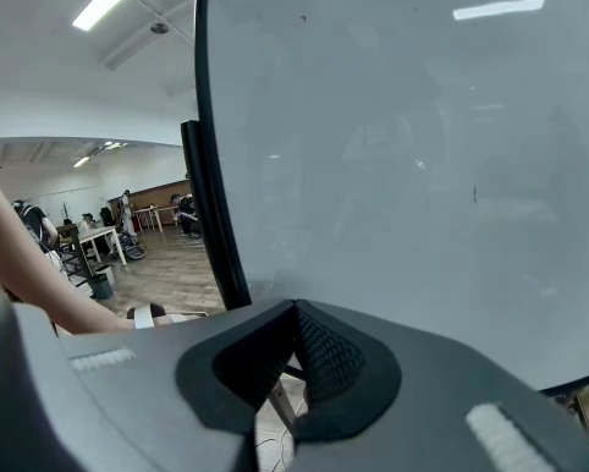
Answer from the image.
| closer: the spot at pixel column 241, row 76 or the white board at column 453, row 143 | the white board at column 453, row 143 |
